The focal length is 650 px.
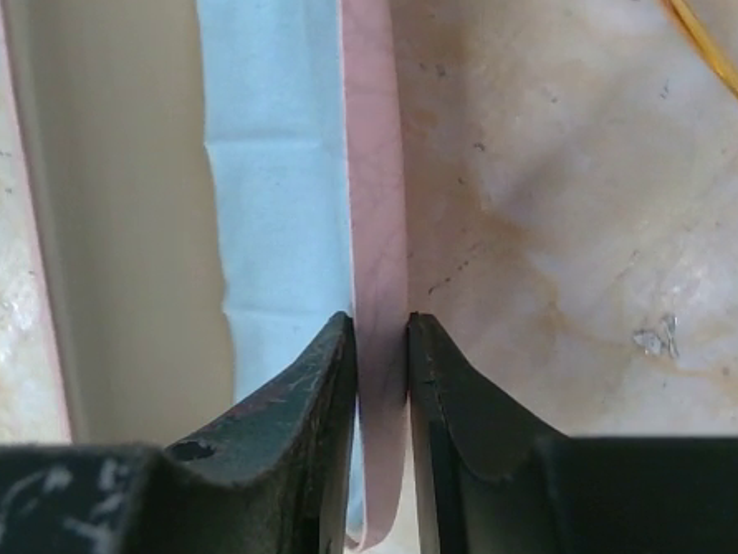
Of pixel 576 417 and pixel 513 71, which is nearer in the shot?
pixel 513 71

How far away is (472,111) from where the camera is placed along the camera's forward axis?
165mm

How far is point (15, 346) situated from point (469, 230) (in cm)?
17.1

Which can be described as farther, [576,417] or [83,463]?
[576,417]

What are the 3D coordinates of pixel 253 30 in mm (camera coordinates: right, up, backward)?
(-28, 61, -157)

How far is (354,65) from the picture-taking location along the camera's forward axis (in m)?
0.120

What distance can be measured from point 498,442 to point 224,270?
123 mm

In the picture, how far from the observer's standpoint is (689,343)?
0.165 meters

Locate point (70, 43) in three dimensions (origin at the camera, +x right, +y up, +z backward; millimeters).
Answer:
(-74, 58, -159)

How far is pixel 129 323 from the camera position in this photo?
0.586 ft

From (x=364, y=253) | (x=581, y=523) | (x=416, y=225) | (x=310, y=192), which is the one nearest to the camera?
(x=581, y=523)

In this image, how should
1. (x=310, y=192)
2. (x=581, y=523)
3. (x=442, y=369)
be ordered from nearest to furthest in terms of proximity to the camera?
(x=581, y=523) < (x=442, y=369) < (x=310, y=192)

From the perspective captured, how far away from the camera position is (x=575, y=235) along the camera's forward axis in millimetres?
166

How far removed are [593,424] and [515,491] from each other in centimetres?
14.9

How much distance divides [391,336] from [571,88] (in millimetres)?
77

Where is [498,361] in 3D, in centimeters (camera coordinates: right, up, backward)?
(3.7, -2.4, -18.3)

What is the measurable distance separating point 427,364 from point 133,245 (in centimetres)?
10.0

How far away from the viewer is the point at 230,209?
0.177m

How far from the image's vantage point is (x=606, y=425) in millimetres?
179

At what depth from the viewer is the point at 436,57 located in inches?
6.43

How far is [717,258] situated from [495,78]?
72 mm

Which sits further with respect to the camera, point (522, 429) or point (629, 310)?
point (629, 310)

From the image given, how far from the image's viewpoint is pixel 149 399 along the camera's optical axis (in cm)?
18.7
